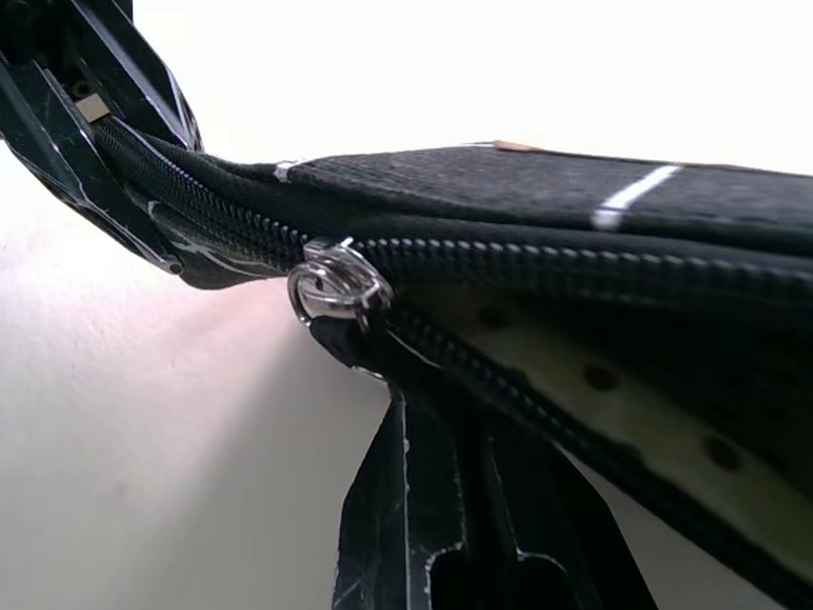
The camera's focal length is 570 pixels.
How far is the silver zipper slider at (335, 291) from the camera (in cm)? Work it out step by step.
Physical size ≈ 1.2 cm
Edge pixels: (303, 251), (368, 331)
Size in the image = √((368 − 303)² + (331 − 251)²) = 103 px
Depth = focal length × physical size / size in the image = 570 × 1.2 / 103 = 6.6 cm
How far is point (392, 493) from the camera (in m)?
0.063
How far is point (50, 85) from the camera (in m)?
0.110
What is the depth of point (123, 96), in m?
0.111
